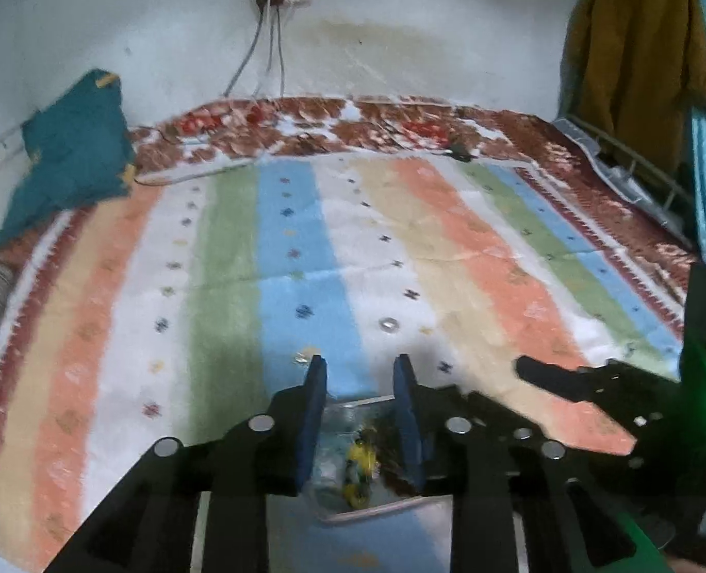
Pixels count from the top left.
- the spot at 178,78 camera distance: 28 in
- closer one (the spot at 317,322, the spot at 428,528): the spot at 428,528
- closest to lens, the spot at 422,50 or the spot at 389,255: the spot at 389,255
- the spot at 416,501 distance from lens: 7 in
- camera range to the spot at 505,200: 26 in
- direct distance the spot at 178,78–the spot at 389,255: 35 in
